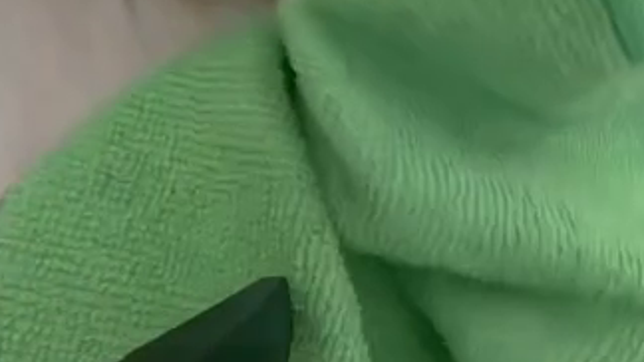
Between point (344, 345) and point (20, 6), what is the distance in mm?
92

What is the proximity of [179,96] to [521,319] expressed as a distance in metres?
0.07

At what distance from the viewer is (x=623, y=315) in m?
0.12

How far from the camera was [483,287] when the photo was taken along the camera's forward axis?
118 millimetres

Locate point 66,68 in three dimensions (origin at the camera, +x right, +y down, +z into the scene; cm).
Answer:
(-5.0, -2.2, 13.7)

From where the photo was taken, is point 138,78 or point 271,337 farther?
point 138,78

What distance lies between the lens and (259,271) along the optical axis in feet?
0.38

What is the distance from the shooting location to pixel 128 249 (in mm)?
115

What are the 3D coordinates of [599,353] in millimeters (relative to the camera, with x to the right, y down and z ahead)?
(54, 34, 118)

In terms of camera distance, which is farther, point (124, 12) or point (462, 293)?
point (124, 12)

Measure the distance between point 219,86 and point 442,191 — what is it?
45mm

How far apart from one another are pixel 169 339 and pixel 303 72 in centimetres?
5.1

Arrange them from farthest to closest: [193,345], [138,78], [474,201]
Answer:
[138,78], [474,201], [193,345]

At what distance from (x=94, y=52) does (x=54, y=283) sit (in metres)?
0.05

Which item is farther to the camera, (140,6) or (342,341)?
(140,6)

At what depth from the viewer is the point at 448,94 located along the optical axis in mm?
111

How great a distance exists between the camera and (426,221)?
0.11 metres

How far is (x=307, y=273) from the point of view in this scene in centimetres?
11.3

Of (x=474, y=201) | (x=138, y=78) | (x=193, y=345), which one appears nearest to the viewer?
(x=193, y=345)

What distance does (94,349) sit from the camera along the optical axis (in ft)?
0.37

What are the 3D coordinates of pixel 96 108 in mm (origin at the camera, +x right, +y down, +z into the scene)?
(-44, -14, 136)

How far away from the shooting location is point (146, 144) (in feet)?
0.39

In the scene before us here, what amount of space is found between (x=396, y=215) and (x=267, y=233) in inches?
0.92
